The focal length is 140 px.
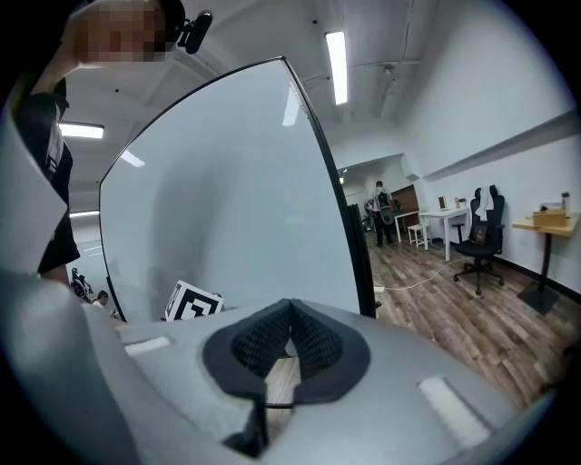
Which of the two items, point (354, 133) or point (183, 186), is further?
point (354, 133)

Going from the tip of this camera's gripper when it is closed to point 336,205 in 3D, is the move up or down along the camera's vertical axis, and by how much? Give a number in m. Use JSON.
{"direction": "up", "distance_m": 0.111}

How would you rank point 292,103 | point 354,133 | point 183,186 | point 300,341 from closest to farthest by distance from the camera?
point 300,341 → point 292,103 → point 183,186 → point 354,133

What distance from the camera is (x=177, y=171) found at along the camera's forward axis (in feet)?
1.06

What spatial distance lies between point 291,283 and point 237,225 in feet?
0.64

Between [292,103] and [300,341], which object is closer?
[300,341]

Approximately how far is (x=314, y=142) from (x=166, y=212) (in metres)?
0.47

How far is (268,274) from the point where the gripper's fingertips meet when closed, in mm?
229

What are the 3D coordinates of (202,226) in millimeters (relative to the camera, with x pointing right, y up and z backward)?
(-234, 13, -328)

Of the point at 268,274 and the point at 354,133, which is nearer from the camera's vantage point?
the point at 268,274

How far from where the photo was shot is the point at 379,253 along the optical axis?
116.25 inches

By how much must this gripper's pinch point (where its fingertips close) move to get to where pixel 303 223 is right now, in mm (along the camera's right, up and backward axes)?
(35, 70, -202)

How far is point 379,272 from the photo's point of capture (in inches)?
85.42

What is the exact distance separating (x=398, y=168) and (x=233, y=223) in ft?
14.17

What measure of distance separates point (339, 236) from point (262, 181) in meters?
0.22

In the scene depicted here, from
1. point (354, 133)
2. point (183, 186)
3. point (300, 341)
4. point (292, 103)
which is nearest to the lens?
point (300, 341)

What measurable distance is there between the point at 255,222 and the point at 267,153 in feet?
0.56

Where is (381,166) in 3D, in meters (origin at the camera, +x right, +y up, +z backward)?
(2.430, 1.738, -3.090)

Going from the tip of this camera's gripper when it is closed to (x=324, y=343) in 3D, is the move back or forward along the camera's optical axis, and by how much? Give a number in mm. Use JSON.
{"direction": "back", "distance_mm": 41}

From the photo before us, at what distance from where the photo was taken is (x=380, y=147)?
252.2 centimetres

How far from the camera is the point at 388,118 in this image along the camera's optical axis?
2.34m

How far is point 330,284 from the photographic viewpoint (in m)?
0.31

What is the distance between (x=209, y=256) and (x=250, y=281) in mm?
129

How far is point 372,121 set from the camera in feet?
8.01

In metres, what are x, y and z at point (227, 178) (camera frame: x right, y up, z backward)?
(-0.161, 0.133, -0.315)

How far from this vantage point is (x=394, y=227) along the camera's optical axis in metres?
3.68

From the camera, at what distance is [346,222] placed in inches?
11.69
